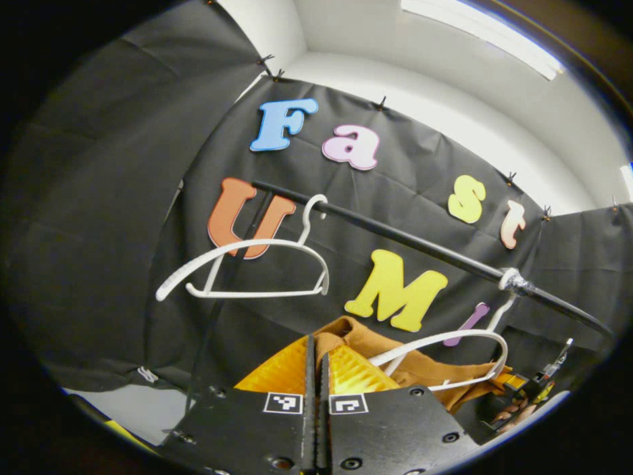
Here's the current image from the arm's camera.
1. Please compute the straight-line distance between the point at 415,234 and the black rail at 402,236.
About 20.8 inches apart.
2. Depth comparison between the point at 415,234 and the black rail at 402,236: which is farther?
The point at 415,234 lies farther out.
3. please estimate depth for the point at 246,209
The camera is 29.4 inches from the point at 246,209.
4. please estimate depth for the point at 280,299
Its depth is about 27.8 inches.
5. depth of the point at 313,180
Roughly 29.9 inches.
6. Depth of the point at 474,167 from the viewer?
28.6 inches, roughly.
7. How far from the camera would you say the point at 306,113 is?
It's about 30.5 inches away.
